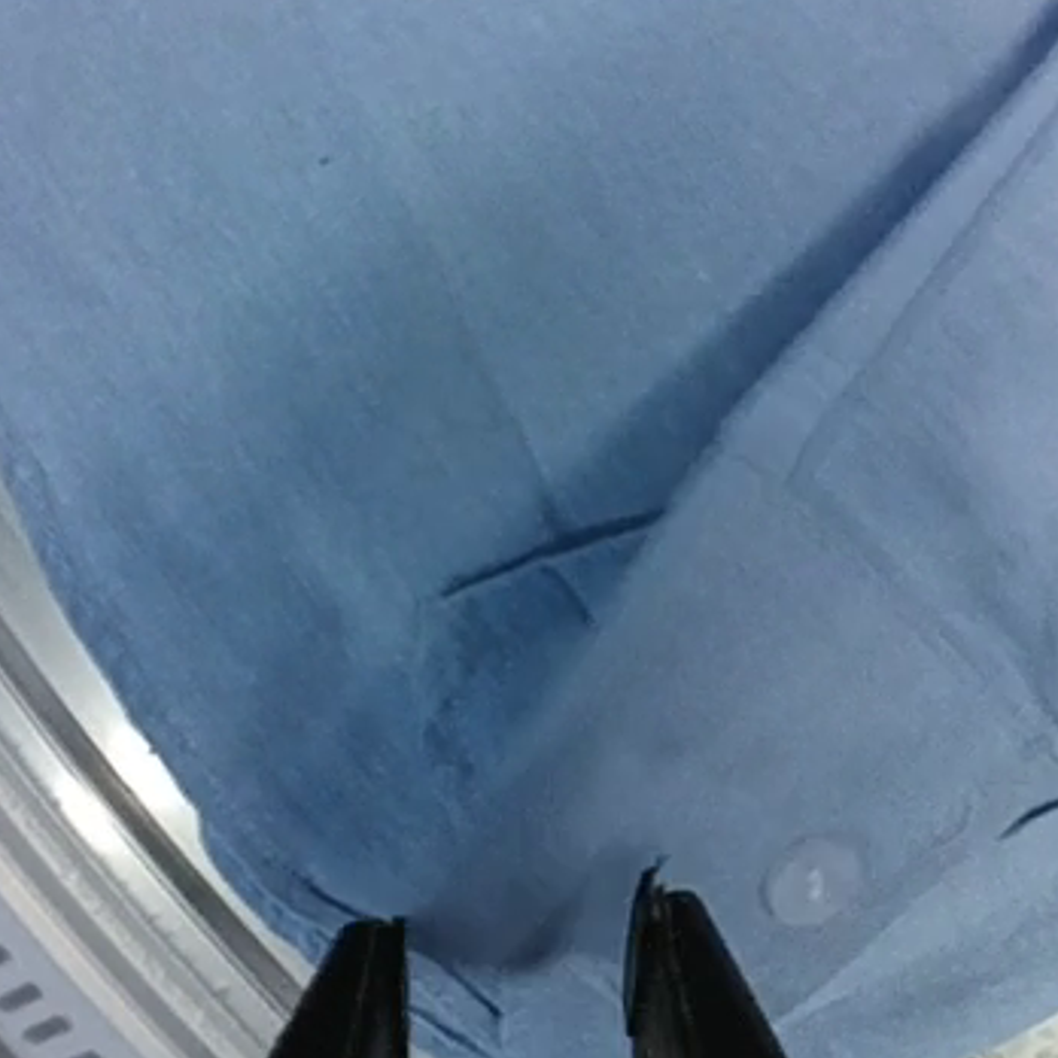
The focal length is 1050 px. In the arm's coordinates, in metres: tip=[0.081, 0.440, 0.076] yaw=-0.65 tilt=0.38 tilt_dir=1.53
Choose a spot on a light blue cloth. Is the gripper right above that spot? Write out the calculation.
Light blue cloth: at (706, 290)
Going straight down, the gripper lands at: (560, 759)
Gap right in the picture ≈ 0.018 m
Gap up in the picture ≈ 0.064 m
Picture right, in the arm's axes = (cos(yaw), sin(yaw)) = (cos(-0.65), sin(-0.65)) = (0.796, -0.605)
Picture up, in the arm's axes = (-sin(yaw), cos(yaw)) = (0.605, 0.796)
Move = gap right · picture right + gap up · picture up = 0.018 · (0.796, -0.605) + 0.064 · (0.605, 0.796) = (0.053, 0.040) m
Target = tip + move = (0.081, 0.440) + (0.053, 0.040) = (0.134, 0.480) m
Distance to move = √(0.053² + 0.040²) = 0.066 m
Lined up (within 0.02 m)? 0.066 ≥ 0.02, so no
